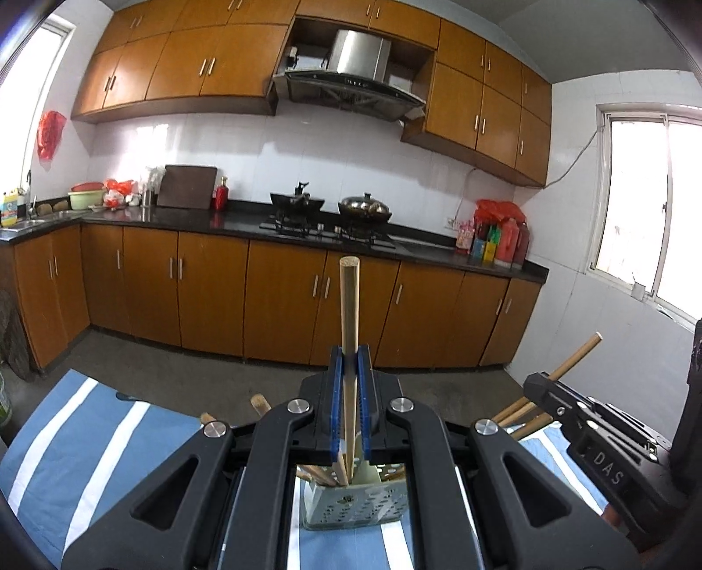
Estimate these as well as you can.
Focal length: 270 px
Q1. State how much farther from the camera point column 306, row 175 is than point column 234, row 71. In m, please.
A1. 0.62 metres

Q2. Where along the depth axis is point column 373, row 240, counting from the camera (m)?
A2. 1.50 metres

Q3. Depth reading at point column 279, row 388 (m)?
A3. 1.31 metres

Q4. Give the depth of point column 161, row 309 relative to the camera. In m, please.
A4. 1.22 metres

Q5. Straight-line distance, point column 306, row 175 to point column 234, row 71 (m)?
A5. 0.85 metres

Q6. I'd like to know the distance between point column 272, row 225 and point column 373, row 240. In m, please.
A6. 0.56 metres

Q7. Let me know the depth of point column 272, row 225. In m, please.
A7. 1.38 metres

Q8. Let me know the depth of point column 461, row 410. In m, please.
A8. 1.36 metres

